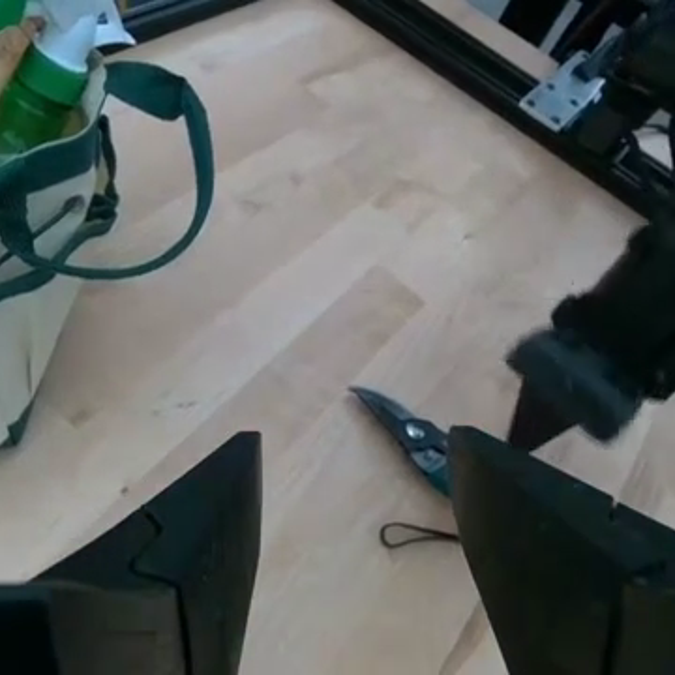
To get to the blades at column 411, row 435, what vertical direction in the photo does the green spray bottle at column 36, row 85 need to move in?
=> down
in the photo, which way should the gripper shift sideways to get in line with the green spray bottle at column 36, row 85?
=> left
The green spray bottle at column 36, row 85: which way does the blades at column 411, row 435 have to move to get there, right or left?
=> left
